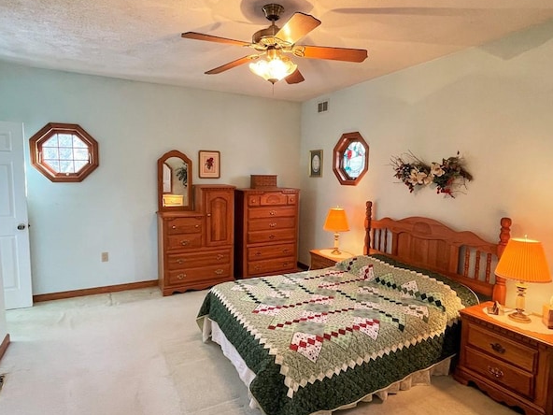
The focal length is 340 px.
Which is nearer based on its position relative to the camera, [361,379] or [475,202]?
[361,379]

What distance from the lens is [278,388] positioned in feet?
6.25

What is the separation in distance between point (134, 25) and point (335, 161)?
288 centimetres

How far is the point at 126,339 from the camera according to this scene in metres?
3.11

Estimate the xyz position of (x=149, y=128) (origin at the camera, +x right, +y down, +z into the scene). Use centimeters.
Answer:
(-162, -101, 436)

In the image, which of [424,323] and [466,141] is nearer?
[424,323]

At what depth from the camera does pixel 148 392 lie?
2.38m

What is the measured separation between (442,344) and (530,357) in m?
0.55

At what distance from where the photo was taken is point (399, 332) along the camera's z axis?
235 centimetres

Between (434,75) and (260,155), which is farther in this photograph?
(260,155)

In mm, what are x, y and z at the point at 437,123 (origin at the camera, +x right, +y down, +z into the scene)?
(1540, -797, 3255)

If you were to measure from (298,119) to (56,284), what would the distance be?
3.98 m

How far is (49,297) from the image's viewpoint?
3.99 m

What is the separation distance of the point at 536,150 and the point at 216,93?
3.70 meters

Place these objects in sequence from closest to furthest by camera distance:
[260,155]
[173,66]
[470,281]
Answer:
[470,281], [173,66], [260,155]

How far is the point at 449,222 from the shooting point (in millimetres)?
3153

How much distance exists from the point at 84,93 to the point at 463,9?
153 inches

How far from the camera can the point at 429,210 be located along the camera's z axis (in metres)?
3.35

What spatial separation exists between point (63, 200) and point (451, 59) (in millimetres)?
4370

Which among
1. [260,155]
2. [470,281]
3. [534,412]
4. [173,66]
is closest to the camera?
[534,412]

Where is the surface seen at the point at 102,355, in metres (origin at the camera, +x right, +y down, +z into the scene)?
(-1.46, 1.24, 2.84)

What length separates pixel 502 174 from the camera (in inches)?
108

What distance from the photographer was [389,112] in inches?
148
